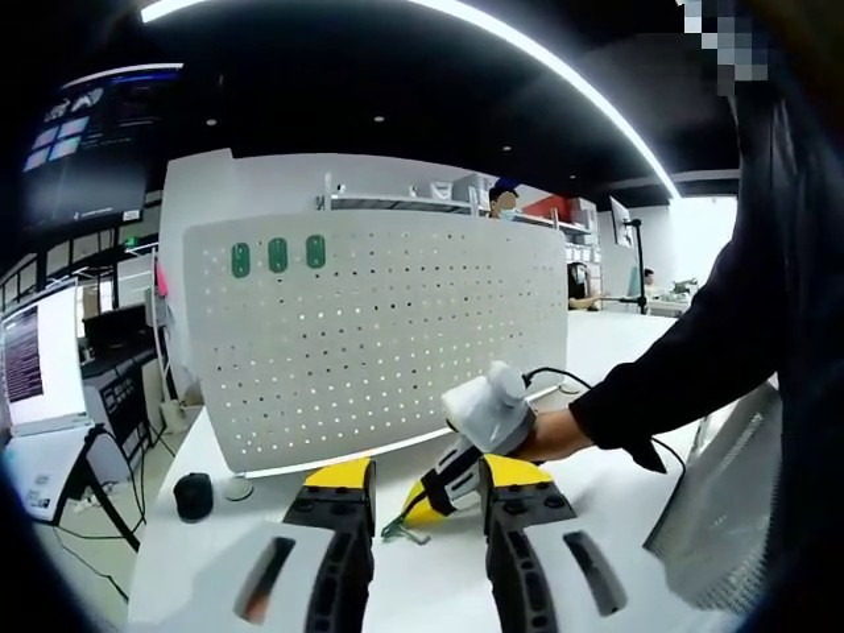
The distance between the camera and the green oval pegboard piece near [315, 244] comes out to 339 millimeters.
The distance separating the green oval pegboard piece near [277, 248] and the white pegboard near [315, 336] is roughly 130 millimeters.
